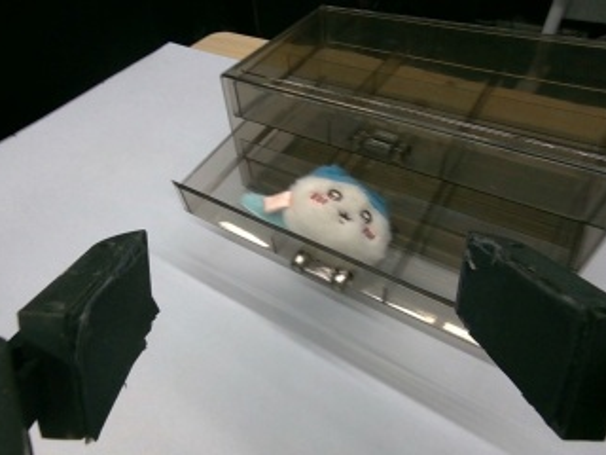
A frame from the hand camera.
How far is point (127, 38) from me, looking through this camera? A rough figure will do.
Approximately 79 cm.

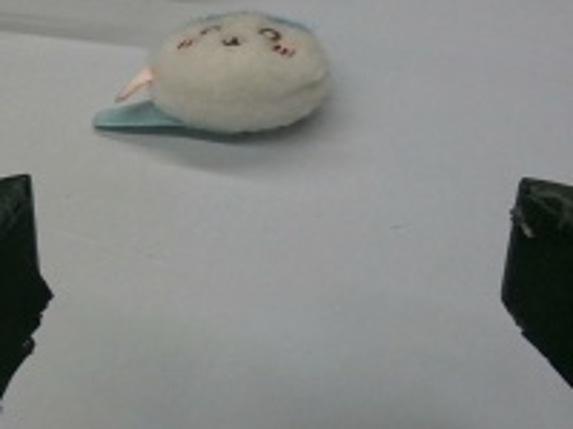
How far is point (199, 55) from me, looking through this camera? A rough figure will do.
Approximately 21 cm.

